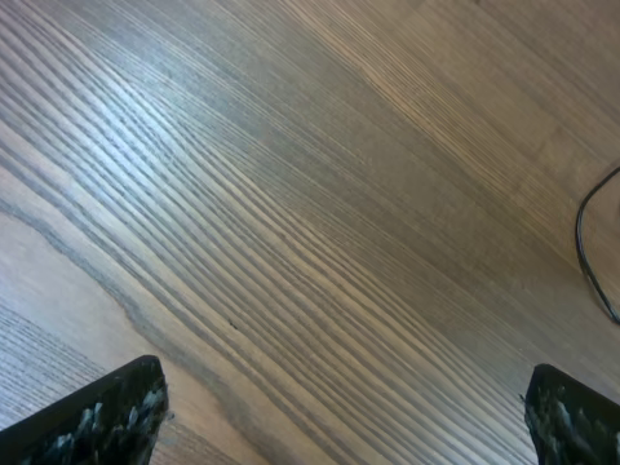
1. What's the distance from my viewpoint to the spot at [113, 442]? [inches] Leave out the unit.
3.3
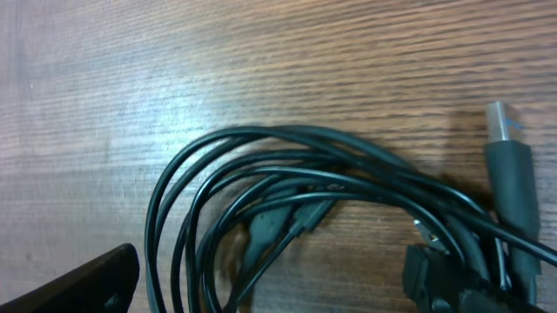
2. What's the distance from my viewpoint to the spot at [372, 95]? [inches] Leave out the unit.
4.2
